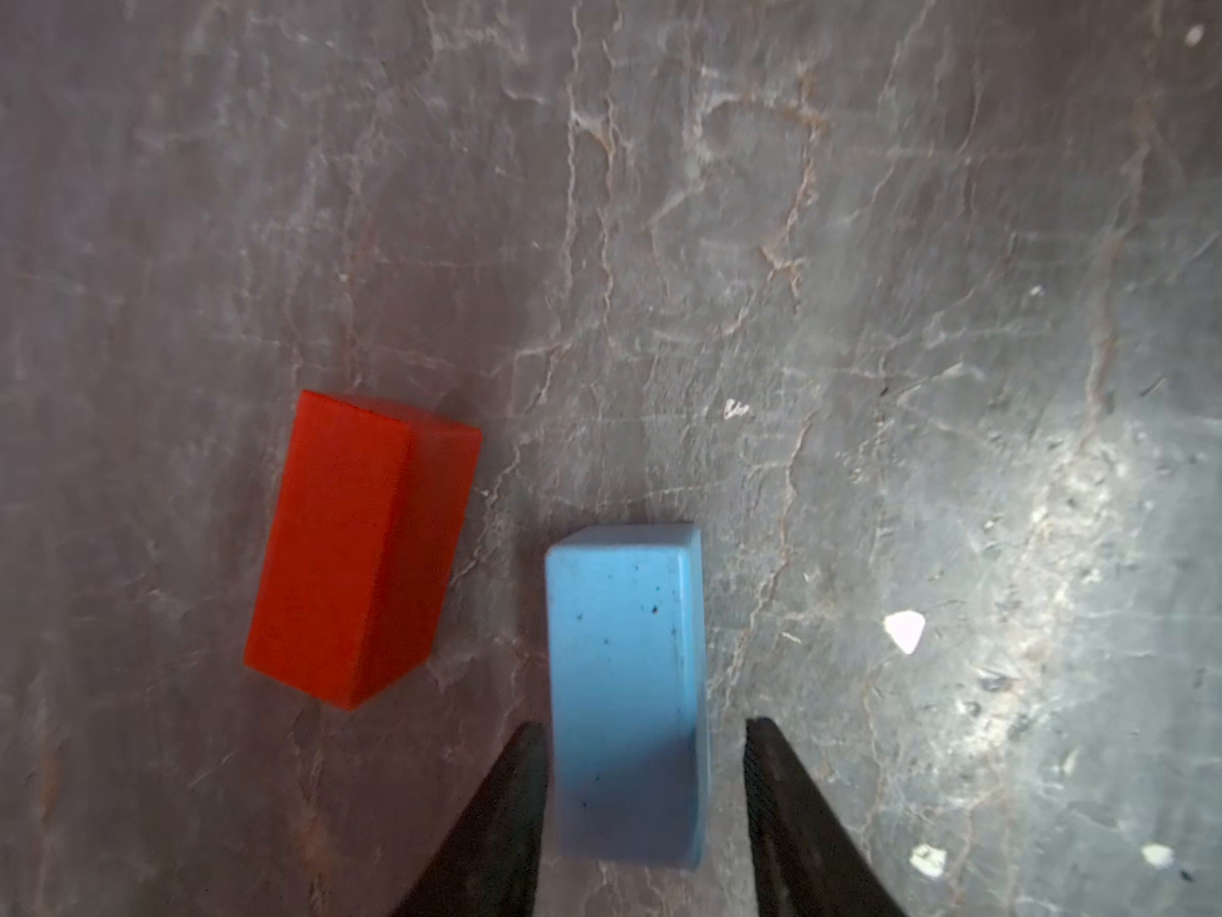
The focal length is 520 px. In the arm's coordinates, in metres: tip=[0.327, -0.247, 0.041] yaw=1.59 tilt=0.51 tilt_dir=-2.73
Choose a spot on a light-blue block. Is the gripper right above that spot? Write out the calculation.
Light-blue block: at (625, 675)
Where the gripper would land: (650, 737)
Gap right in the picture ≈ -0.005 m
Gap up in the picture ≈ 0.011 m
Picture right, in the arm's axes = (cos(yaw), sin(yaw)) = (cos(1.59), sin(1.59)) = (-0.019, 1.000)
Picture up, in the arm's axes = (-sin(yaw), cos(yaw)) = (-1.000, -0.019)
Move = gap right × picture right + gap up × picture up = -0.005 × (-0.019, 1.000) + 0.011 × (-1.000, -0.019) = (-0.011, -0.005) m
Target = tip + move = (0.327, -0.247) + (-0.011, -0.005) = (0.316, -0.252) m
Distance to move = √((-0.011)² + (-0.005)²) = 0.012 m
Lined up (within 0.02 m)? 0.012 < 0.02, so yes
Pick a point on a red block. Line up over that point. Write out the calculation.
Red block: at (357, 547)
Where the gripper would land: (650, 737)
Gap right in the picture ≈ -0.061 m
Gap up in the picture ≈ 0.033 m
Picture right, in the arm's axes = (cos(yaw), sin(yaw)) = (cos(1.59), sin(1.59)) = (-0.019, 1.000)
Picture up, in the arm's axes = (-sin(yaw), cos(yaw)) = (-1.000, -0.019)
Move = gap right × picture right + gap up × picture up = -0.061 × (-0.019, 1.000) + 0.033 × (-1.000, -0.019) = (-0.032, -0.062) m
Target = tip + move = (0.327, -0.247) + (-0.032, -0.062) = (0.295, -0.309) m
Distance to move = √((-0.032)² + (-0.062)²) = 0.070 m
Already lined up (within 0.02 m)? 0.070 ≥ 0.02, so no
